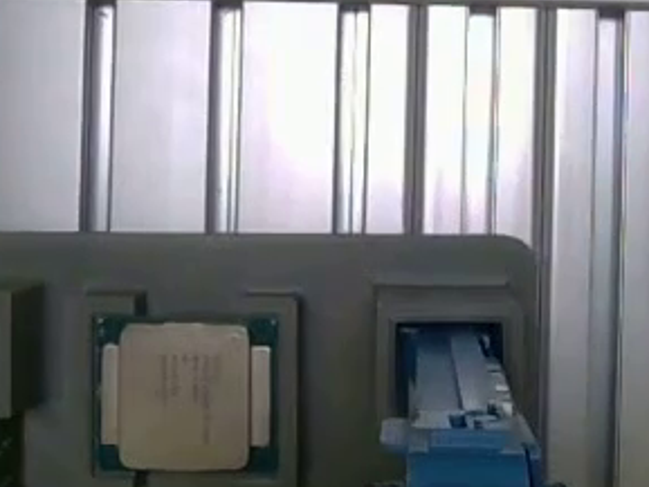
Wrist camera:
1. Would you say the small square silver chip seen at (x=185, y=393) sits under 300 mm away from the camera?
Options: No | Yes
Yes
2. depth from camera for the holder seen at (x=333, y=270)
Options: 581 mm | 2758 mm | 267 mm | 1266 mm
267 mm
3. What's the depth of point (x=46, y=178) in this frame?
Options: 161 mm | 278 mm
278 mm
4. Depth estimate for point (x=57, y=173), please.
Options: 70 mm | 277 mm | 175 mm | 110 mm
277 mm
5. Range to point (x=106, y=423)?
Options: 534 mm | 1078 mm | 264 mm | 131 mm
264 mm
